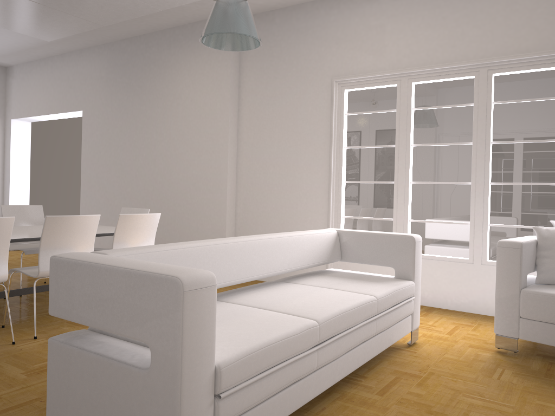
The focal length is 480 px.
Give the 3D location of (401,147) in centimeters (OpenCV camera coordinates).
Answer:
(134, -55, 522)

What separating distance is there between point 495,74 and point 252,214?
3283mm

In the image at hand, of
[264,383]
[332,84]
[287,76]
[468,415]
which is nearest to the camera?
[264,383]

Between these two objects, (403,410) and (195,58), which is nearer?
(403,410)

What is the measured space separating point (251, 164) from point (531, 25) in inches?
138

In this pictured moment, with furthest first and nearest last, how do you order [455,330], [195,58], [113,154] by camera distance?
[113,154]
[195,58]
[455,330]

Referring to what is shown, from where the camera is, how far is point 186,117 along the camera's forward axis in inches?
266

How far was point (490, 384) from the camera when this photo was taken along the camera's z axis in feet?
9.69

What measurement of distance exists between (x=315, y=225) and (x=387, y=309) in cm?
268

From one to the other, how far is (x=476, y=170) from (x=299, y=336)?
332cm

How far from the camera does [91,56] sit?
8008 mm

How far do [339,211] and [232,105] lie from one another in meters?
2.06

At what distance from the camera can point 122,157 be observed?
7.54m

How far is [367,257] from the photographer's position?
3.84 m

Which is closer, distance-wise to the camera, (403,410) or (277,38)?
(403,410)

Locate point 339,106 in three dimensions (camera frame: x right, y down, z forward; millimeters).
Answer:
(722, -1068, 5640)

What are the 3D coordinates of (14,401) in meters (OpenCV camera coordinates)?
(-1.39, 1.08, 2.54)

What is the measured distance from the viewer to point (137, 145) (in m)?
7.34

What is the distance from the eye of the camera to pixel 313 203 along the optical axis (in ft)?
19.1

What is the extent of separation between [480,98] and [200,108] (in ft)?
11.8

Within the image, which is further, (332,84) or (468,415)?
(332,84)

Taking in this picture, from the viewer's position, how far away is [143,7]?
5.76m

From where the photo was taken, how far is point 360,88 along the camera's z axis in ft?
18.0
